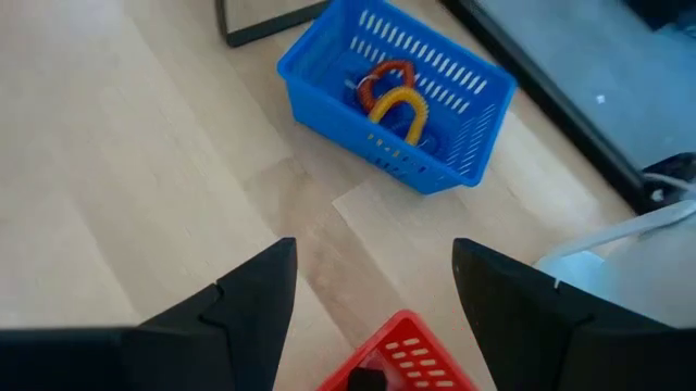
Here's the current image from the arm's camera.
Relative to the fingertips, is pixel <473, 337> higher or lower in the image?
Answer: Lower
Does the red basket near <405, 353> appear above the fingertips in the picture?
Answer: No
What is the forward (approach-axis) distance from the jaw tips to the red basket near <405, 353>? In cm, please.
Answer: 6.7 cm
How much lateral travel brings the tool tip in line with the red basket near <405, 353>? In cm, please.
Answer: Right by 2.4 cm
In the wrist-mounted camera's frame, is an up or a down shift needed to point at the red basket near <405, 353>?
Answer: Down
